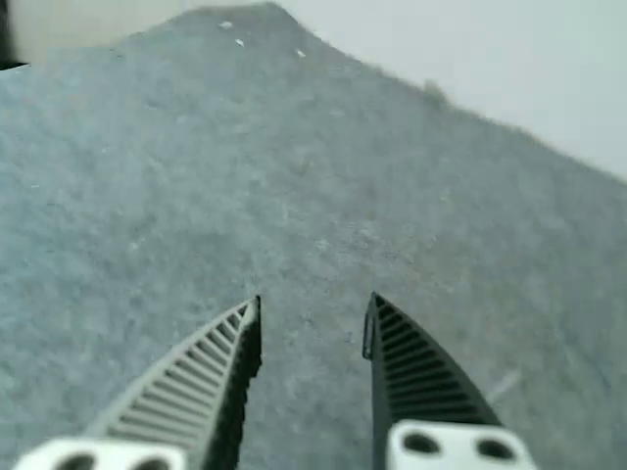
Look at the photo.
Operator: how far is the surface at (85, 394) from the surface at (301, 161) in real life
Robot: 198 millimetres
Operator: how far is the surface at (230, 117) from the surface at (388, 211) in real life
Robot: 142 millimetres
Operator: how far is the surface at (37, 285) from the surface at (273, 165) in real life
Robot: 160 millimetres
Operator: Checking: how far is the surface at (301, 161) from my camera right now?
Robot: 319 millimetres
Operator: am i right that the surface at (273, 165) is further from camera than the surface at (85, 394)
Reply YES or NO.
Robot: YES
